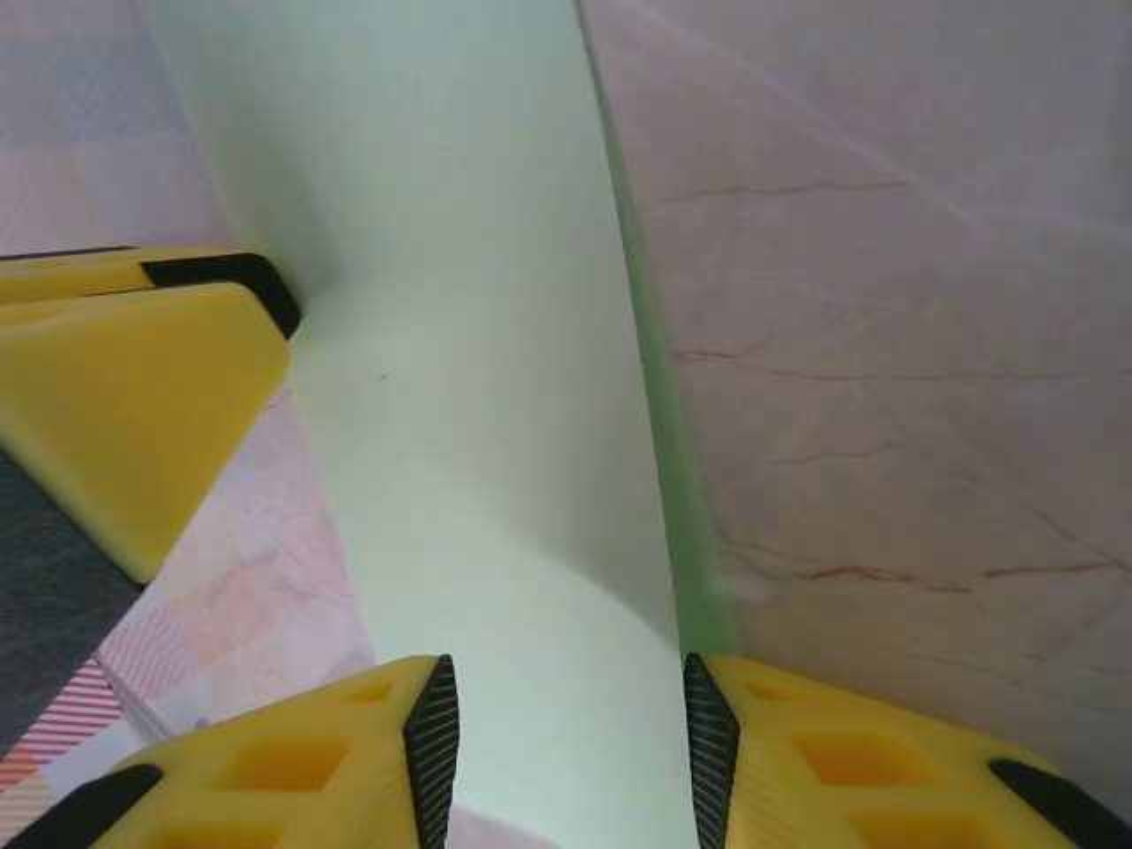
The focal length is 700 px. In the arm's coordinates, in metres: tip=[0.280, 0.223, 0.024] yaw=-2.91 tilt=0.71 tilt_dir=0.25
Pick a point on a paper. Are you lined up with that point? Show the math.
Paper: pixel (478, 354)
Spot straight below the gripper: (634, 628)
Error right in the image ≈ -0.029 m
Error up in the image ≈ 0.037 m
Image right, in the arm's axes = (cos(yaw), sin(yaw)) = (cos(-2.91), sin(-2.91)) = (-0.973, -0.230)
Image up, in the arm's axes = (-sin(yaw), cos(yaw)) = (0.230, -0.973)
Move = error right × image right + error up × image up = -0.029 × (-0.973, -0.230) + 0.037 × (0.230, -0.973) = (0.037, -0.029) m
New position = tip + move = (0.280, 0.223) + (0.037, -0.029) = (0.317, 0.194) m
Length of the move = √(0.037² + (-0.029)²) = 0.047 m
Lined up (within 0.02 m)? 0.047 ≥ 0.02, so no
